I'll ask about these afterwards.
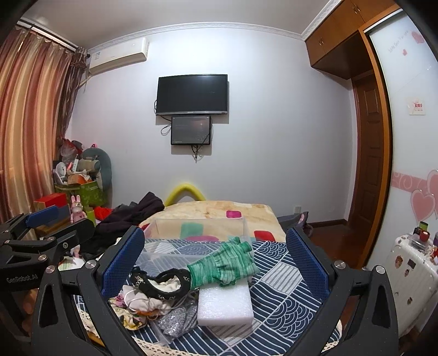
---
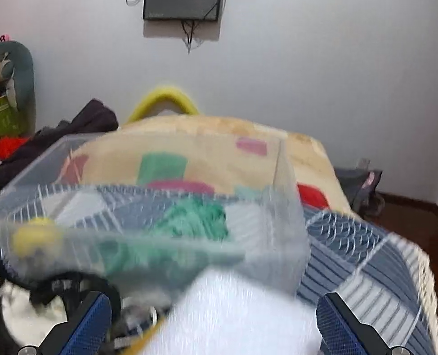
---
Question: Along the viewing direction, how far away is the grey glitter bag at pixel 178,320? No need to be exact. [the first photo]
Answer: 0.2 m

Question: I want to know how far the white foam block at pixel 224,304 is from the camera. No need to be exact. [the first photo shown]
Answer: 0.2 m

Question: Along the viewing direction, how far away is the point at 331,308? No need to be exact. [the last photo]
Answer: 0.1 m

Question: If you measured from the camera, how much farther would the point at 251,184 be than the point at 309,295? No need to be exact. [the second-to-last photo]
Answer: 1.5 m

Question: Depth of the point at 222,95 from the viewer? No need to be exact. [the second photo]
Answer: 1.5 m

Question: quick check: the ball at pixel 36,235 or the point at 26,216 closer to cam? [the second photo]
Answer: the ball at pixel 36,235

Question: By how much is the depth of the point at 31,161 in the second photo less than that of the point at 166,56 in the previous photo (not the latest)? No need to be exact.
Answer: 0.8 m

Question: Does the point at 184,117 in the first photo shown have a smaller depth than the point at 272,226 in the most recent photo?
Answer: no

